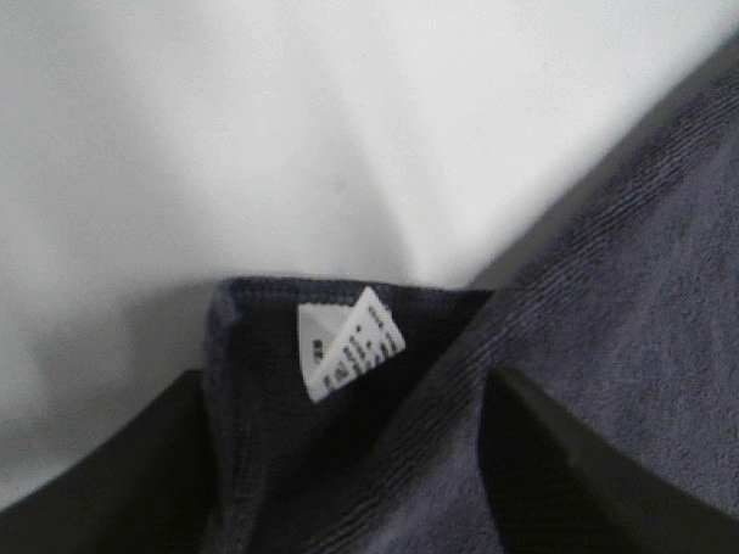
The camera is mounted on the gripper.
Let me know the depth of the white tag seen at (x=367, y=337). Roughly 0.13 metres.
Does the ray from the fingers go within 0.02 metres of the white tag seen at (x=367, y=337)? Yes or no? yes
